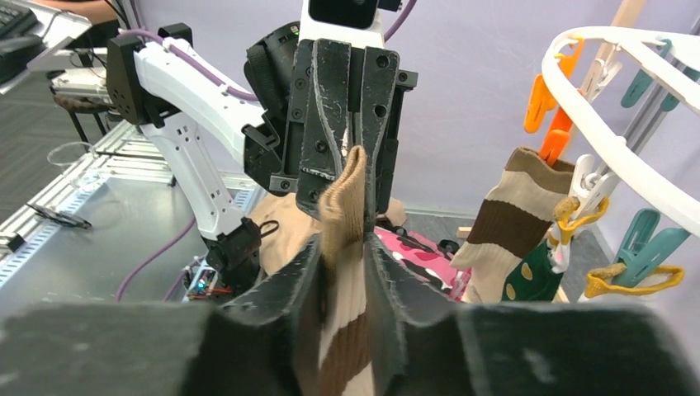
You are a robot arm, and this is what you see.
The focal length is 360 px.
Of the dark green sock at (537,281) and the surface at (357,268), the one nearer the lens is the surface at (357,268).
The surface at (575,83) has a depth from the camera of 682 mm.
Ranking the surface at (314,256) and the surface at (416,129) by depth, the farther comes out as the surface at (416,129).
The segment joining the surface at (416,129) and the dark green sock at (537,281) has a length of 521 mm.
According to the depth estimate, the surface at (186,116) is 486 mm from the camera.
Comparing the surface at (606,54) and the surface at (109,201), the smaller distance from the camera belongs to the surface at (606,54).
